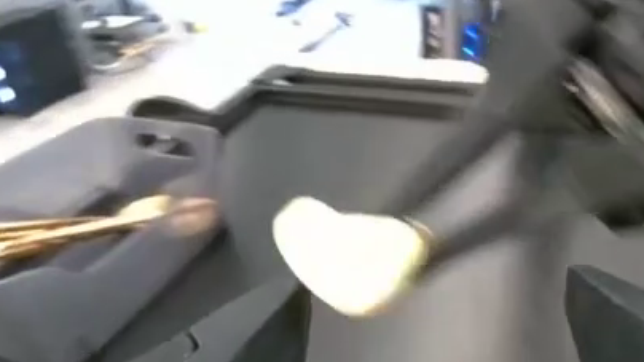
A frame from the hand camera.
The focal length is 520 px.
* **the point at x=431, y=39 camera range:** 2.51 m
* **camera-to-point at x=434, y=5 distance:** 2.49 m
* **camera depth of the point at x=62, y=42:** 3.24 m
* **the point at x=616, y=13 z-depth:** 0.13 m
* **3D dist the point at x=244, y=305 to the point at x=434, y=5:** 2.62 m
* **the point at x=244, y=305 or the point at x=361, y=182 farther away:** the point at x=361, y=182
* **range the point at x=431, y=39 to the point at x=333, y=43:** 1.05 m
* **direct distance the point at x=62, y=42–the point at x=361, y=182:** 3.25 m
